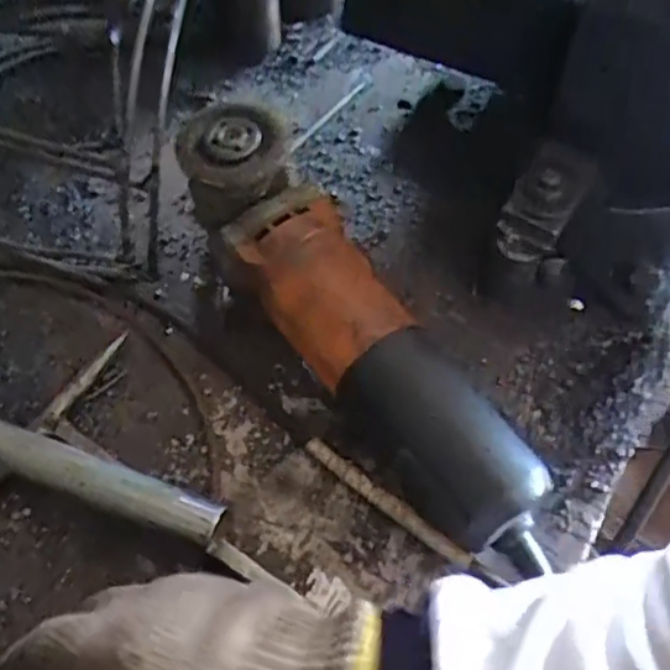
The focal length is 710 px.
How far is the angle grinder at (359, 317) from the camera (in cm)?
37.9
